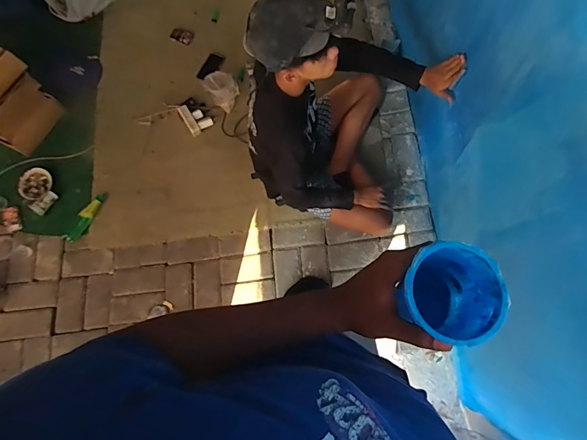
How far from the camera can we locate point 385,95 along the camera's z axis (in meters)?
1.745

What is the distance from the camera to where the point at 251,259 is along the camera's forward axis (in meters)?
1.614

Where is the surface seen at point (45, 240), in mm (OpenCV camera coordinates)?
(-1043, 86, 1741)

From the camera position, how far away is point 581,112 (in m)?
0.634

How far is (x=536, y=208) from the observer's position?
2.579ft

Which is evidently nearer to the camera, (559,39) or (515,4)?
(559,39)

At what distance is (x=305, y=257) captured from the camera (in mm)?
1570

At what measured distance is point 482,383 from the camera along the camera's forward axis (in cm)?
125.6

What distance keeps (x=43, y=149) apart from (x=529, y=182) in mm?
1981

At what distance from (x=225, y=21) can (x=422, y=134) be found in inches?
43.52

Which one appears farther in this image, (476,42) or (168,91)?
(168,91)

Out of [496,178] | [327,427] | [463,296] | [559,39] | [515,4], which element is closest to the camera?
[327,427]

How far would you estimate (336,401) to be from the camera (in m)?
0.277

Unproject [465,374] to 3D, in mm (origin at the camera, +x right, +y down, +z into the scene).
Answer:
(644, 578, 1419)

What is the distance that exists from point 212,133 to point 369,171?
732 millimetres

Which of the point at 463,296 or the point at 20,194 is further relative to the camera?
the point at 20,194

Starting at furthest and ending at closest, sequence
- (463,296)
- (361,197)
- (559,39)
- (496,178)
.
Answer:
1. (361,197)
2. (496,178)
3. (559,39)
4. (463,296)

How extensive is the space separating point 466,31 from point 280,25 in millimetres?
579

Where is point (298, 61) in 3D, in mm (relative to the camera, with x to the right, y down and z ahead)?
(14, -374, 924)

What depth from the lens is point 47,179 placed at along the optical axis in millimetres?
1794

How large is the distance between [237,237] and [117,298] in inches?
21.23

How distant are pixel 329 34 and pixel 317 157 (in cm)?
69.2

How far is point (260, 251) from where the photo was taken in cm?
160.8
